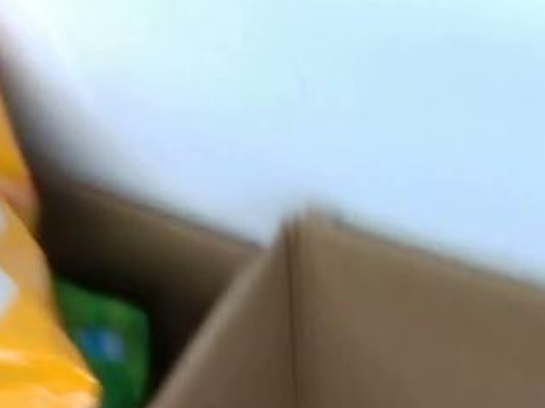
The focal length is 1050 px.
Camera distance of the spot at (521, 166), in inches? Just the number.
15.0
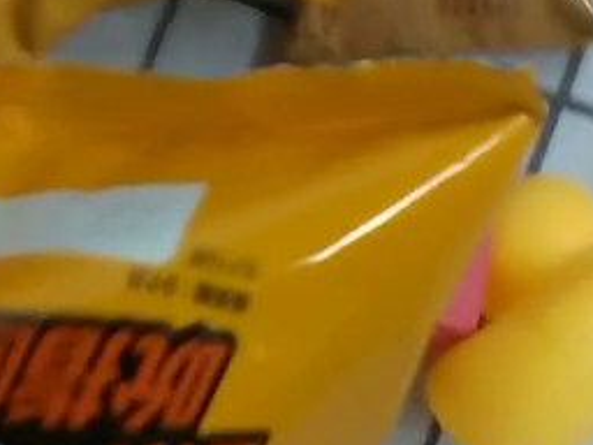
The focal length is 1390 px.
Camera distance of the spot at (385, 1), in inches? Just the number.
10.7
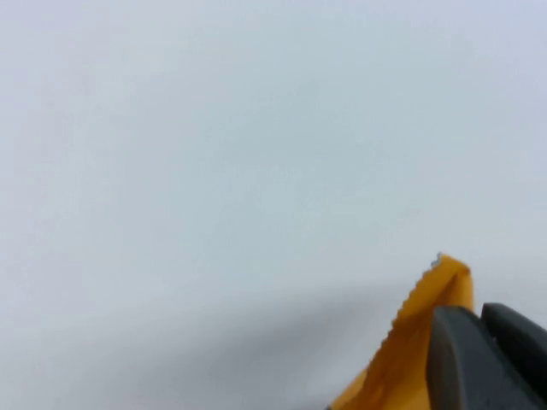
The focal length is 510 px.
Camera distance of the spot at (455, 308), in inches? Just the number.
4.2
